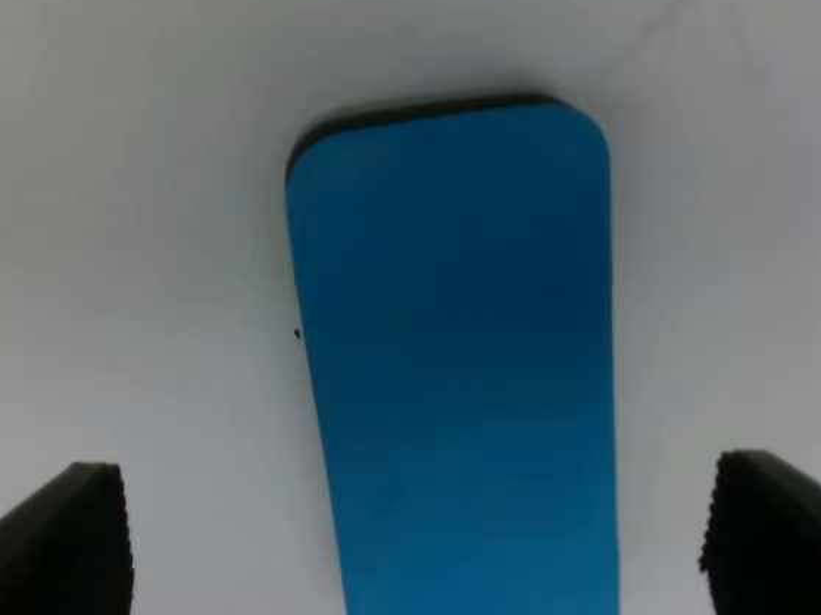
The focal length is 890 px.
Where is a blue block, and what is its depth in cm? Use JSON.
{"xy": [452, 225], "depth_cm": 14.2}
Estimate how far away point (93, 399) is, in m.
0.16
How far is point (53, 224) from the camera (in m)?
0.15
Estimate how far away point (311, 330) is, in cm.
14.7
